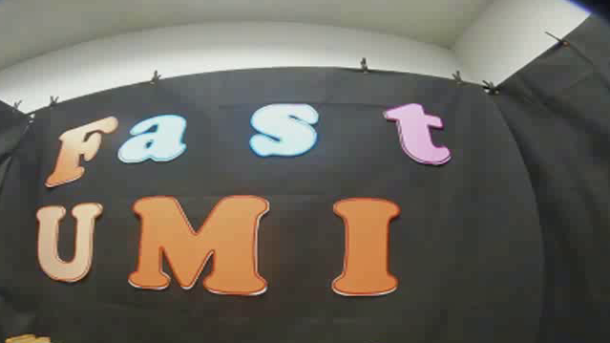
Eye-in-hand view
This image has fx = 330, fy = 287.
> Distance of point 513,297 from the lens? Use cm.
66.6
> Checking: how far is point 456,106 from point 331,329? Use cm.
75.7
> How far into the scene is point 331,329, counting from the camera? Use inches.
25.0
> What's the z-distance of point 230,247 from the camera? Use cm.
69.8
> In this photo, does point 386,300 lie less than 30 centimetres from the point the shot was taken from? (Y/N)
N
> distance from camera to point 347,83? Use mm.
896
